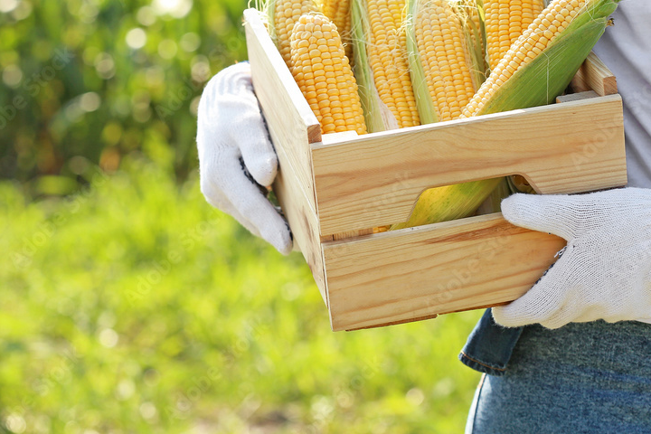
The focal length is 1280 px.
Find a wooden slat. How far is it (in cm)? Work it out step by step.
Pixel: (466, 157)
Edge pixels: (316, 187), (620, 133)
Size in pixels = √((620 - 316)² + (187 - 133)²) = 309 px
Physical size ≈ 25.6 cm
Distance = focal length × physical size / size in pixels = 1280 × 25.6 / 309 = 106.0 cm
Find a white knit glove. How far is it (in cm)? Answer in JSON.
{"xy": [617, 251], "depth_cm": 108.3}
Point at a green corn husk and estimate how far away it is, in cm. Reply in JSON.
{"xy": [533, 90], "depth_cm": 109.5}
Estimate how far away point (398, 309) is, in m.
1.09
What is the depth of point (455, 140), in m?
1.05
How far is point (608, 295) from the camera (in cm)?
109.2
